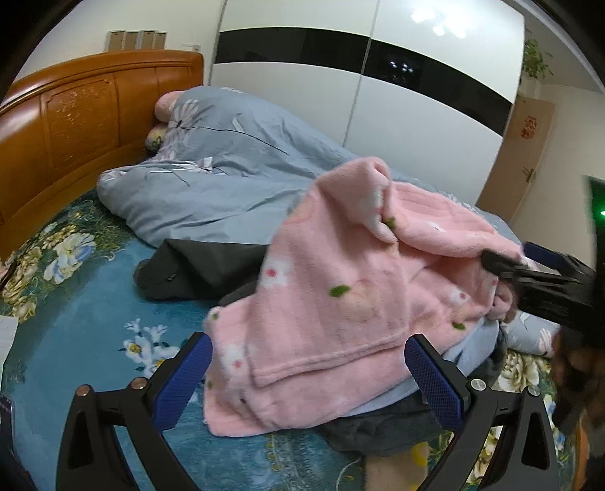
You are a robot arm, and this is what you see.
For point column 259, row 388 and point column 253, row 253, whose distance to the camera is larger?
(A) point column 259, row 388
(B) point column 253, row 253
B
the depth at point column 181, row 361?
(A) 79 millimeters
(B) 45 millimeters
A
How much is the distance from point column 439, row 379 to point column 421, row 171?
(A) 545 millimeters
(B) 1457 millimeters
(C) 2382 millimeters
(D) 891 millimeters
B
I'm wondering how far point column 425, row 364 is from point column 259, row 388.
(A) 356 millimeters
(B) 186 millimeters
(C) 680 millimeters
B
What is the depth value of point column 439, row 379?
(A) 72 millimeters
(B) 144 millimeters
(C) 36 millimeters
A
